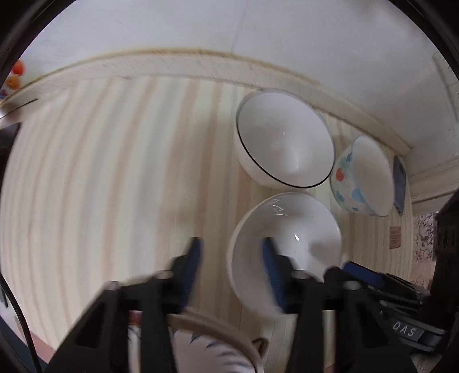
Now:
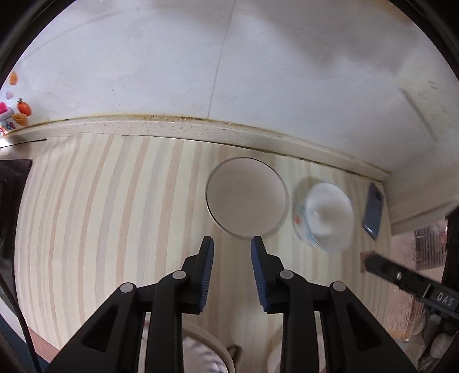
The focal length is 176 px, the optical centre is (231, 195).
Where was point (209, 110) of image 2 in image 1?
[235, 42]
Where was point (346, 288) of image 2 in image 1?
on the gripper
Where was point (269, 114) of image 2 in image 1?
[304, 55]
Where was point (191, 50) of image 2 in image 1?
out of view
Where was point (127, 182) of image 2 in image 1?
[125, 125]
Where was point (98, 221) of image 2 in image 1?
[84, 176]
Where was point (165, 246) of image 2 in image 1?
[173, 204]
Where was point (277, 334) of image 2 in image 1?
hidden
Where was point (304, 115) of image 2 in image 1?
[341, 62]
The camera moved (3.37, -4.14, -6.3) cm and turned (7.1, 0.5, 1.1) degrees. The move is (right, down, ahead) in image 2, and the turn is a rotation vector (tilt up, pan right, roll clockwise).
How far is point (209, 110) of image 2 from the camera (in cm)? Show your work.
Match in image 1: (235, 42)
Lens distortion: too large to triangulate
Estimated depth ≈ 24.8 cm
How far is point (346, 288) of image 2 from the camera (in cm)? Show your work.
Match in image 1: it moves with the camera, so can't triangulate
Estimated depth ≈ 6.1 cm
